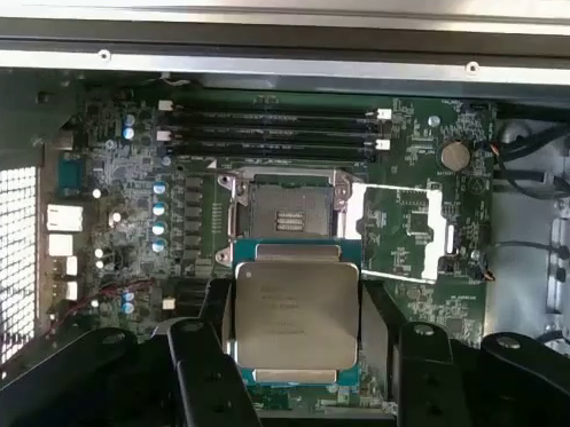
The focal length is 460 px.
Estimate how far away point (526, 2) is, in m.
0.169
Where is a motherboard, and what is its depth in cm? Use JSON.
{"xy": [182, 169], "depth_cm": 32.4}
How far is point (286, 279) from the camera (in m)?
0.158
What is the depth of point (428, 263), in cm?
29.4
